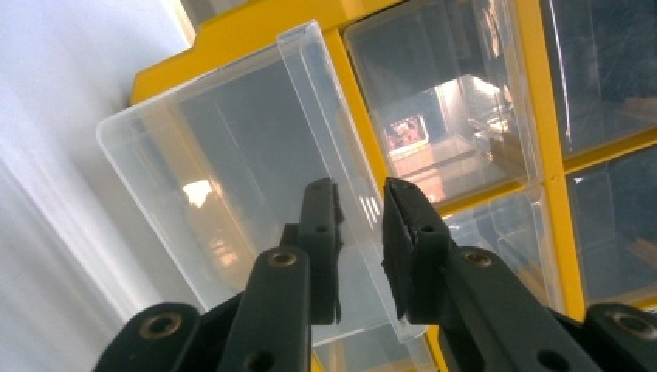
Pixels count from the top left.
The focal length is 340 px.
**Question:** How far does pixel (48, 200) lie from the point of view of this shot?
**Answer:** Around 11.7 cm.

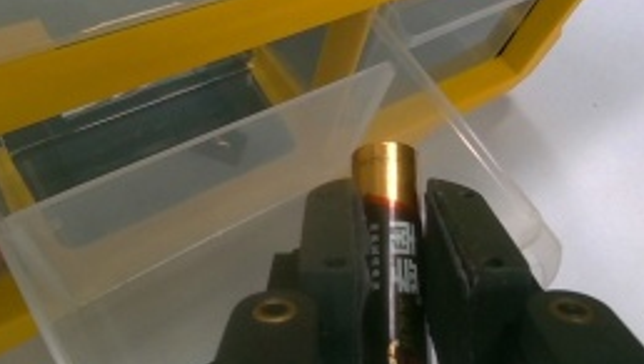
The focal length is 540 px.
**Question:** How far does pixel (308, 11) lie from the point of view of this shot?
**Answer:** Around 14.9 cm.

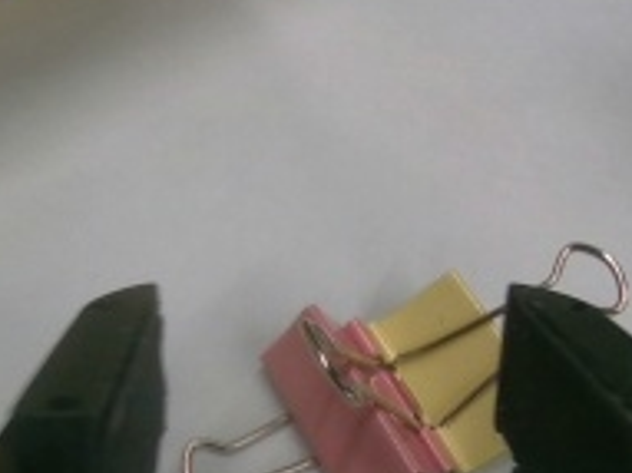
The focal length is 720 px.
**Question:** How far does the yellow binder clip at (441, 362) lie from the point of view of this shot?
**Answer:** Around 17.1 cm.

